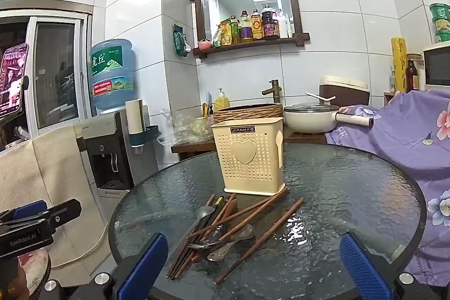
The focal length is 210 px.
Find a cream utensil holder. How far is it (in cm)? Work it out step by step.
Location: (249, 146)
Opposite edges: (247, 119), (251, 194)
Size in the image = √((251 - 247)² + (194 - 119)²) = 75 px
Actual size ≈ 16.1 cm
Distance from the camera = focal length × actual size / size in the image = 210 × 16.1 / 75 = 45.1 cm
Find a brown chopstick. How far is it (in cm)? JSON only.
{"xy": [299, 202], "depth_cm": 39.8}
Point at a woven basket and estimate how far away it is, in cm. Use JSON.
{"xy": [257, 111], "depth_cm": 98.8}
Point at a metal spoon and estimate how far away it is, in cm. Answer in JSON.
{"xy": [247, 231], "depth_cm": 32.4}
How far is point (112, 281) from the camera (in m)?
0.06
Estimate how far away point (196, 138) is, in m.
1.11
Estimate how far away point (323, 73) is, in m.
1.22
